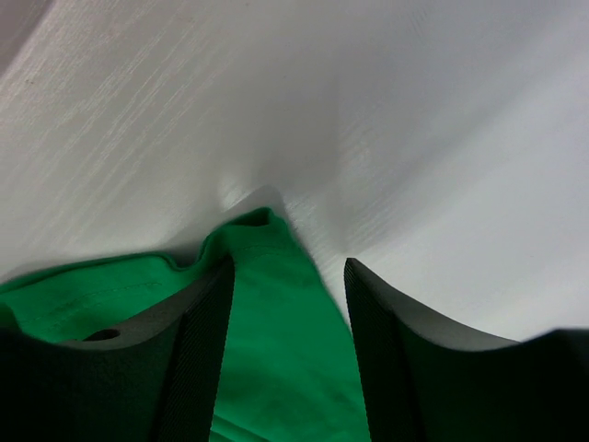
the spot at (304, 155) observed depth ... 12.4 centimeters
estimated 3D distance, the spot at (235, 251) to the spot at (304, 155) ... 4.6 centimeters
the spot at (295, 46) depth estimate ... 10.3 centimeters
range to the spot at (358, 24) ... 10.1 centimeters
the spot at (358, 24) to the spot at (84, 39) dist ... 7.5 centimeters
